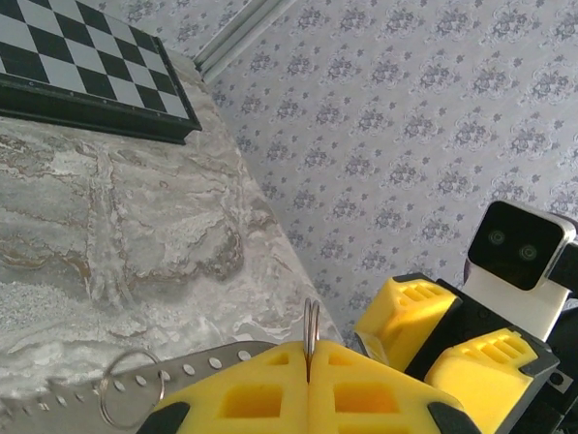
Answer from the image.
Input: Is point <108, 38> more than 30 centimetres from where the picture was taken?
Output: yes
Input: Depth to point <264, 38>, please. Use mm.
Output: 776 millimetres
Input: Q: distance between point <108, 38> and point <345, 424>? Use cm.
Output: 59.0 centimetres
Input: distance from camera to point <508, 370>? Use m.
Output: 0.146 metres
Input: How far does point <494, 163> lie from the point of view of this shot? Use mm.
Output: 618 millimetres
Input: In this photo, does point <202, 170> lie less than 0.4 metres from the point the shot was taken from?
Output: no
